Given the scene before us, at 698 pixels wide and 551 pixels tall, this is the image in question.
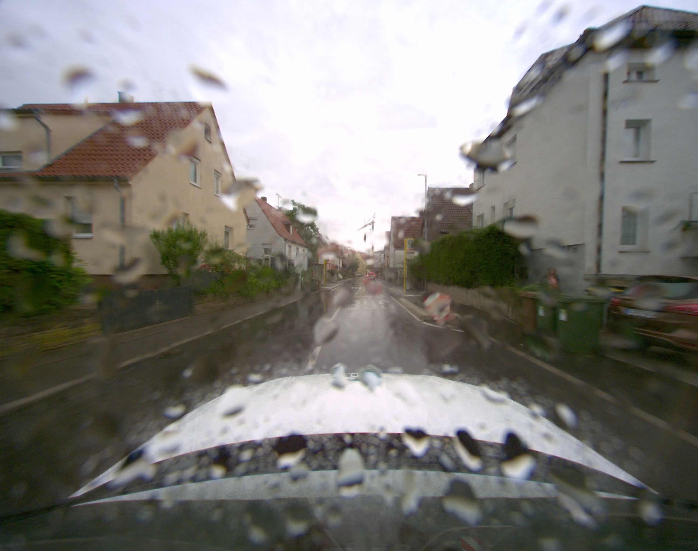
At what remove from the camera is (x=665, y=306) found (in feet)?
14.2

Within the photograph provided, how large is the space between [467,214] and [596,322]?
69.0ft

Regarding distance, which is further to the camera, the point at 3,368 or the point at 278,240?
the point at 278,240

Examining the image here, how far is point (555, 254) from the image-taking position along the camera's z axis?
29.9ft

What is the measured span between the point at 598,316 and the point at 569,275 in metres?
4.53

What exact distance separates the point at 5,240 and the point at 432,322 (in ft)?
30.6

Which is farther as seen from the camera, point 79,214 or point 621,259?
point 79,214

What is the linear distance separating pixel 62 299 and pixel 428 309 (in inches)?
343

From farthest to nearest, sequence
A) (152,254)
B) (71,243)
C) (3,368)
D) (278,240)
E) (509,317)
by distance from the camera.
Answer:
(278,240) → (152,254) → (509,317) → (71,243) → (3,368)

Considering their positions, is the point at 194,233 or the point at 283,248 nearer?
the point at 194,233

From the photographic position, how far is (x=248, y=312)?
33.5 feet

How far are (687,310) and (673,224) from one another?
586 cm

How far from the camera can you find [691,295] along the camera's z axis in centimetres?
412

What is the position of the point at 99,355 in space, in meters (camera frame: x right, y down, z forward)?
(-4.68, 1.48, 4.80)

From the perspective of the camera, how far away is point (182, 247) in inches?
372

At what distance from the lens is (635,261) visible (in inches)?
308

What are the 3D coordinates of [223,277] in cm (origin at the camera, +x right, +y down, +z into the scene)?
(-563, 14, 1130)

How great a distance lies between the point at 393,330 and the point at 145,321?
7084 millimetres

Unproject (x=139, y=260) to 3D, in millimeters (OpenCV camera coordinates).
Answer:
(-7454, -477, 9081)

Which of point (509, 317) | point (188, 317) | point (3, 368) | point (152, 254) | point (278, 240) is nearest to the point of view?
point (3, 368)

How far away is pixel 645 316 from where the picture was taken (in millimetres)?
4639

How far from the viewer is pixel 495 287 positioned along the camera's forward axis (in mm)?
8793

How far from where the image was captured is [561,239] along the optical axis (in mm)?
8707
